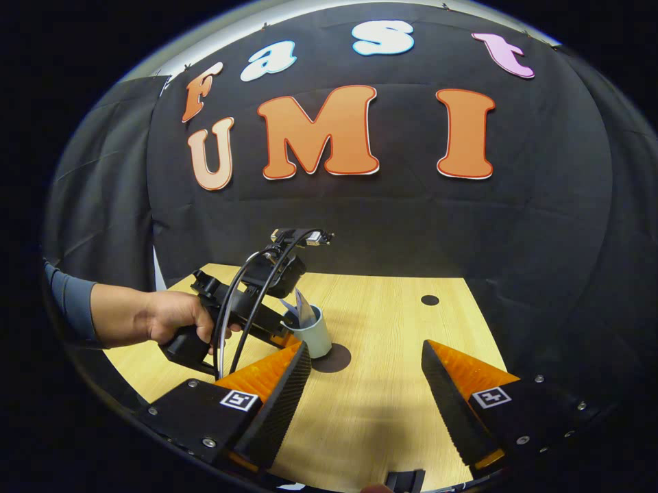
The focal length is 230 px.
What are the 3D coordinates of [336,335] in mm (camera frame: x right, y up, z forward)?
(14, -244, 495)

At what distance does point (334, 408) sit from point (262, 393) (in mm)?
318

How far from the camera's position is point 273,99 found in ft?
1.842

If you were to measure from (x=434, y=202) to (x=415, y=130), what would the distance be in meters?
0.250

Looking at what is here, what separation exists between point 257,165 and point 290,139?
164 mm

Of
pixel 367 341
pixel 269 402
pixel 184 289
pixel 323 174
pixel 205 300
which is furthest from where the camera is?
pixel 184 289

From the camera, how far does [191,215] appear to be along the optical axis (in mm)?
919

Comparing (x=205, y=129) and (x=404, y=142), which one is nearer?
(x=404, y=142)

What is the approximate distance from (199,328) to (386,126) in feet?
2.161

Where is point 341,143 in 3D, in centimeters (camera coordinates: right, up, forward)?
(2.7, 34.5, 58.2)

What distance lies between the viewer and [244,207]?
0.805 meters

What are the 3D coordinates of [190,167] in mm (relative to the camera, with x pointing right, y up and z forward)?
(-654, 408, 795)

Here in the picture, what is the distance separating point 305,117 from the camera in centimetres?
56.8

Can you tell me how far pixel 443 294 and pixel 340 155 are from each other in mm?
568

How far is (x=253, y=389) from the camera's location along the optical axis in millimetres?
86

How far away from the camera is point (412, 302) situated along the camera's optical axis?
1.900 ft

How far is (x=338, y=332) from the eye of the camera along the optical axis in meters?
0.504

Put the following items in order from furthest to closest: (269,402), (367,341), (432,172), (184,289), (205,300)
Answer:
1. (184,289)
2. (432,172)
3. (367,341)
4. (205,300)
5. (269,402)

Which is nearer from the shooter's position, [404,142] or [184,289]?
[404,142]

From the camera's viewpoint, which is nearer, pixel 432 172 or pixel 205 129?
pixel 432 172

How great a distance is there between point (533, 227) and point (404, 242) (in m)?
0.464

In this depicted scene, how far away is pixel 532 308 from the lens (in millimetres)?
523

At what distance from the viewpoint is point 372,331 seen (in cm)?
49.1
